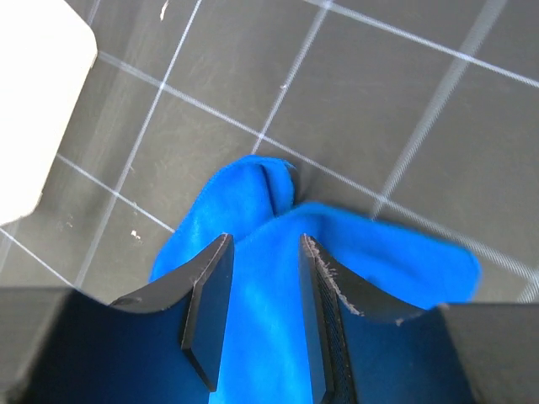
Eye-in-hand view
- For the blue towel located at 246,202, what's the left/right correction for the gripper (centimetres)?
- left: 1.6 centimetres
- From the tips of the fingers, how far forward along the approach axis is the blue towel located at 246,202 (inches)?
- about 3.2 inches
